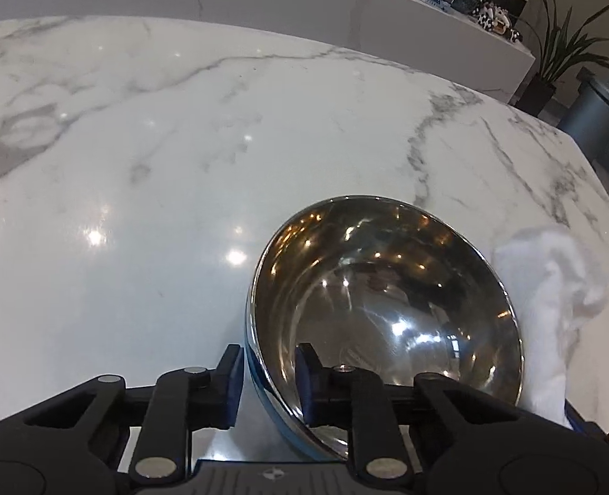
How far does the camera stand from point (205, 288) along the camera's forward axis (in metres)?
0.213

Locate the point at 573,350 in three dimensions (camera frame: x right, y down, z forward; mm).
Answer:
(232, 84, 270)

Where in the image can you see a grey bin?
(601,119)

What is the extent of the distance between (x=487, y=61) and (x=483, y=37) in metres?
0.109

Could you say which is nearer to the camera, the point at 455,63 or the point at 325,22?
the point at 325,22

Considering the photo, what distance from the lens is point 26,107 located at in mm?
257

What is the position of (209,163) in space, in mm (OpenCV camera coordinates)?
(-67, -60, 269)

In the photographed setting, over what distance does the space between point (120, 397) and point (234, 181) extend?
0.201m

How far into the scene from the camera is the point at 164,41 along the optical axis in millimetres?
360

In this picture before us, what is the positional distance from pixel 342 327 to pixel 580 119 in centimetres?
184.5

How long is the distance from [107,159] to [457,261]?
9.11 inches

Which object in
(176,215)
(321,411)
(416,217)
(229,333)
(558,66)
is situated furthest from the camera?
(558,66)

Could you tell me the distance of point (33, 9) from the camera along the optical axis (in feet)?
3.224

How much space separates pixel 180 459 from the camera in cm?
5.9

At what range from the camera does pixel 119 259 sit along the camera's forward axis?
0.207 metres

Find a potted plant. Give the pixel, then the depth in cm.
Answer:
[553,46], 130.4 cm

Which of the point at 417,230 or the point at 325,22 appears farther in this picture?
the point at 325,22

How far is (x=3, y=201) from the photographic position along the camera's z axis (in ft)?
0.666

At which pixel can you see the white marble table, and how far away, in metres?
(106, 173), 0.240 metres

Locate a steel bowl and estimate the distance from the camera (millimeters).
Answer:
(385,309), 184 millimeters

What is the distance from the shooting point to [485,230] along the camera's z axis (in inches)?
12.45
